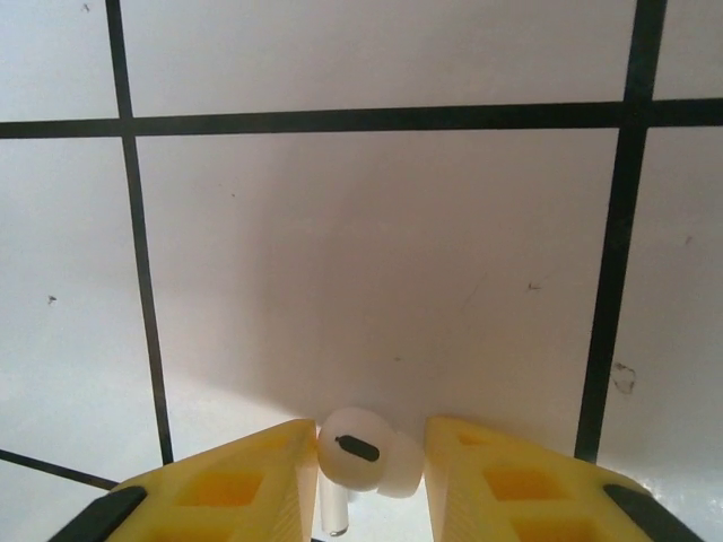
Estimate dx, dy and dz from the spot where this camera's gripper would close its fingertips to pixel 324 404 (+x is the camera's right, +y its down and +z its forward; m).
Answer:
(-0.010, -0.006, 0.007)

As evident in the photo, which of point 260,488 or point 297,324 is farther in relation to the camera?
point 297,324

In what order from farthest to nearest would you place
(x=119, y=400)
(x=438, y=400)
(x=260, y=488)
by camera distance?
(x=119, y=400)
(x=438, y=400)
(x=260, y=488)

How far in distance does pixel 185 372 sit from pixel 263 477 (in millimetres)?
52

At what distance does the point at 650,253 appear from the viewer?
7.2cm

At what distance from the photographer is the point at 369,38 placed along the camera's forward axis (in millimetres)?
78

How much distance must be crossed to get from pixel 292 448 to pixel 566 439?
0.169ft

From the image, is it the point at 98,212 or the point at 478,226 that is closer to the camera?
the point at 478,226

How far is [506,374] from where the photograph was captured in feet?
0.278

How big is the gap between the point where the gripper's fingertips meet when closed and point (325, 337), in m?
0.023

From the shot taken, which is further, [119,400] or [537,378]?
[119,400]

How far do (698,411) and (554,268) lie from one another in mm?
35

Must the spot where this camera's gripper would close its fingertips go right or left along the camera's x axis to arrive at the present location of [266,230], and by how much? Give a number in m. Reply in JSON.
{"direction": "left", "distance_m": 0.022}

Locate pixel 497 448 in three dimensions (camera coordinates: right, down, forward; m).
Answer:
(0.023, 0.029, 0.074)

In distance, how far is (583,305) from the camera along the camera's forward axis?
78 mm

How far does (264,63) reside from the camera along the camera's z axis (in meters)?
0.085

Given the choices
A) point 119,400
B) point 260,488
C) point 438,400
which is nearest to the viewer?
point 260,488

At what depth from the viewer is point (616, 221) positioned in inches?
2.87

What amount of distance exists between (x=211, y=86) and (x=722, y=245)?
0.313ft

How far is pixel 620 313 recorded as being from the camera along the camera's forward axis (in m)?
0.076

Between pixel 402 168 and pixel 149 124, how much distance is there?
5.7 centimetres

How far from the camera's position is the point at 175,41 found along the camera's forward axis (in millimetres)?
90

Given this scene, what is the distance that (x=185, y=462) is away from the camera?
7.1 centimetres

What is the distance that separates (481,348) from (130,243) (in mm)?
84

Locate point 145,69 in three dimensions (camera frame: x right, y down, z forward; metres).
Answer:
(-0.046, -0.044, 0.094)

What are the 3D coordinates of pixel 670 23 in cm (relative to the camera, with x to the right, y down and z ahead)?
(4.5, -3.7, 6.5)

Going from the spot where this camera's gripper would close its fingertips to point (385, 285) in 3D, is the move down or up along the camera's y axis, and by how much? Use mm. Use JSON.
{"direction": "up", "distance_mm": 33}
